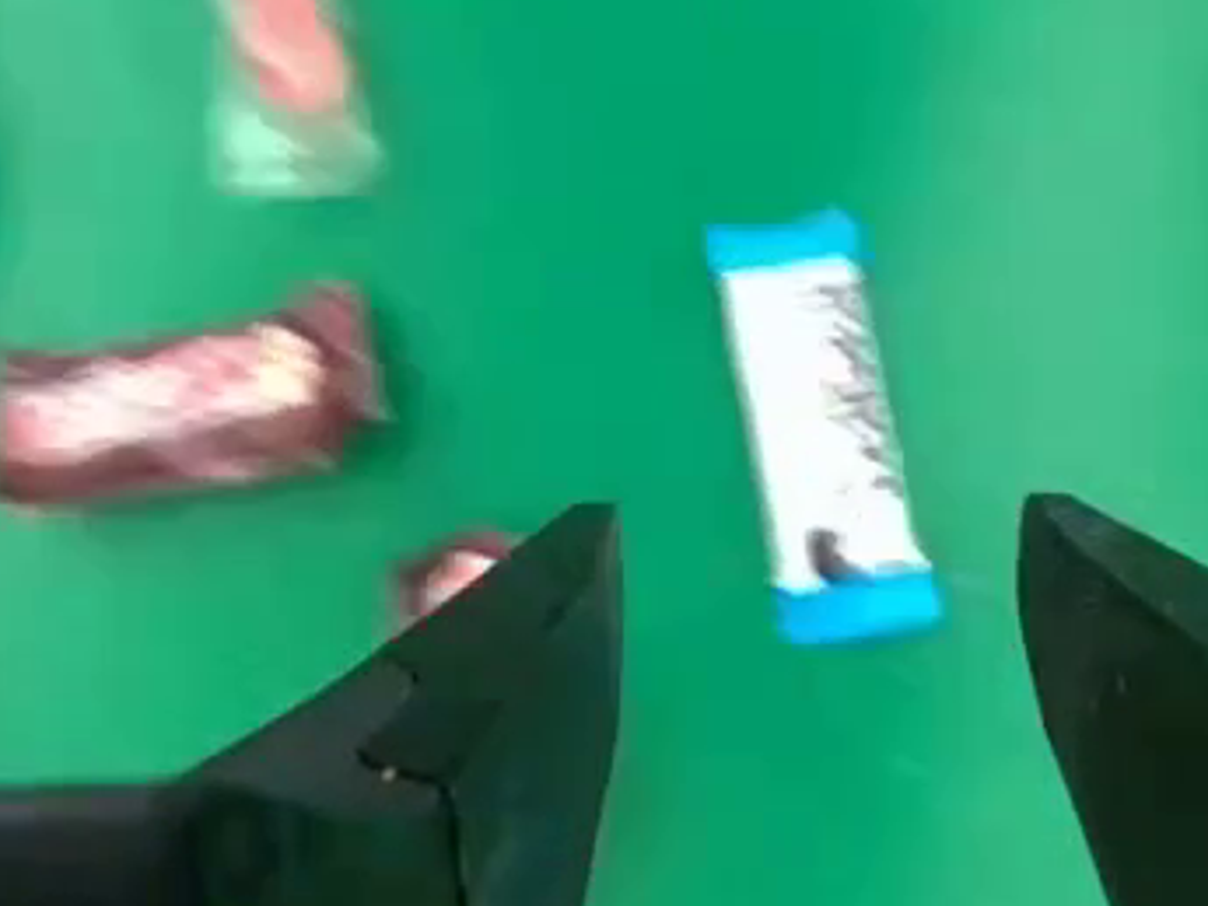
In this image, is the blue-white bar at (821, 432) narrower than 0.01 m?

no

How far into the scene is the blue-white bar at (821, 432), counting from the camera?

Approximately 25.8 cm.

